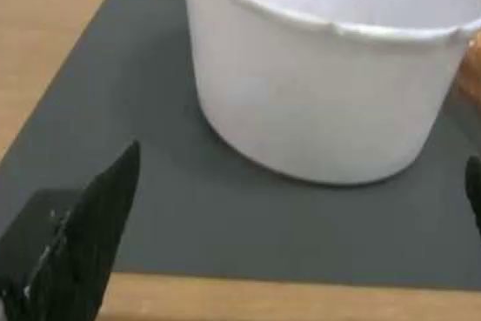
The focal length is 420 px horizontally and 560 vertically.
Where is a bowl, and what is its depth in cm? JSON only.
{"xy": [338, 54], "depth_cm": 23.1}
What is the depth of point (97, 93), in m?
0.333
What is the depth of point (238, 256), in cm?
23.6
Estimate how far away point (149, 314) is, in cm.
20.6
